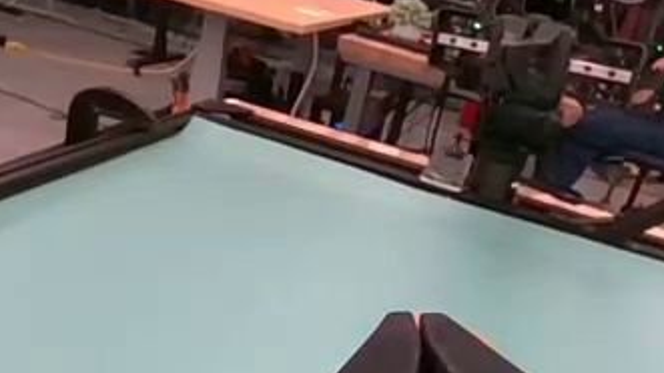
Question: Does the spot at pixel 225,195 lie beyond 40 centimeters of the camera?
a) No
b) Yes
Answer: b

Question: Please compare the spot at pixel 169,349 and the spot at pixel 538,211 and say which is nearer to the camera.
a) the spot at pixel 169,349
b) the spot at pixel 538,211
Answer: a

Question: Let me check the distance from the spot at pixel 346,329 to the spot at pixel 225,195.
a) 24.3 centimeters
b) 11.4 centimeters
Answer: a

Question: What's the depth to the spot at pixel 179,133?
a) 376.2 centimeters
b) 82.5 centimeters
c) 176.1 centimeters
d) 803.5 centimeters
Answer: b

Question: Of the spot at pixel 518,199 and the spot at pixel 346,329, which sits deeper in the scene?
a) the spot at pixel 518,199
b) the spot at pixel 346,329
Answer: a

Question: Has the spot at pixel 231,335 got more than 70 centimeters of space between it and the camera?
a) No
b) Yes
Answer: a

